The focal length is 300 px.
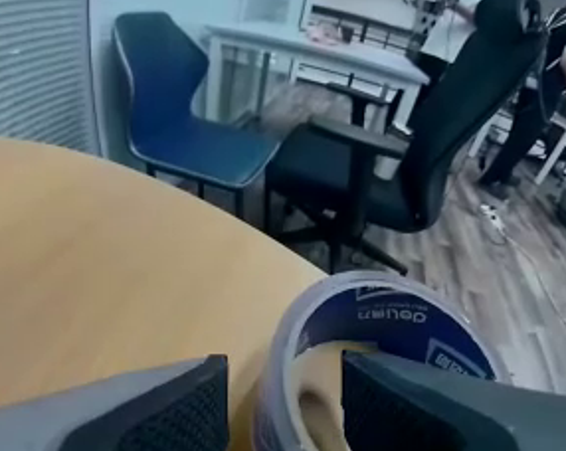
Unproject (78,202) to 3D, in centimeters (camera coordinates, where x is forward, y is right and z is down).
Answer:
(18.1, -14.1, -1.4)

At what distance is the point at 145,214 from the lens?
18.7 cm

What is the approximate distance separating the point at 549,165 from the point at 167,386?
3.77 meters

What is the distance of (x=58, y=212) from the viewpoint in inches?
6.68

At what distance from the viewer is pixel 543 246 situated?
1.72 metres

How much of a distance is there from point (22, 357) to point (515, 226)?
248.8 centimetres

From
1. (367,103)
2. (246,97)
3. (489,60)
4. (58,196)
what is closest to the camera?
(58,196)

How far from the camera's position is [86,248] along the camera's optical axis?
0.15m

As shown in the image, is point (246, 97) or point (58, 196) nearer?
point (58, 196)

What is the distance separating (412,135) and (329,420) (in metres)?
0.93

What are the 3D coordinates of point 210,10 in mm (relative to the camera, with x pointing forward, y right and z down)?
(1148, -327, -978)

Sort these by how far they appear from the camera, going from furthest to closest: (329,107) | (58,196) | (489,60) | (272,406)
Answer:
(329,107) > (489,60) > (58,196) > (272,406)

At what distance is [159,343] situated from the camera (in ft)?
0.41

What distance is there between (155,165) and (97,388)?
2.927 ft

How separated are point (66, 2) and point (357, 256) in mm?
1343

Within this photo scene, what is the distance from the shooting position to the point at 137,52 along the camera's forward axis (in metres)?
0.72

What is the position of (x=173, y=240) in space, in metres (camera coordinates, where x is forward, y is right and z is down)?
(0.175, -0.067, 0.009)

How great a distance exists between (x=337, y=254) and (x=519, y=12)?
939 millimetres

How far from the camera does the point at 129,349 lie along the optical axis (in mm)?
119

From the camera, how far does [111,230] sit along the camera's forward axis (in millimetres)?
169

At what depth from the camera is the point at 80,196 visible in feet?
0.61

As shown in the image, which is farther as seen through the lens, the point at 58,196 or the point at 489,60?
the point at 489,60

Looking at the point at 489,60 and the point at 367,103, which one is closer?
the point at 489,60
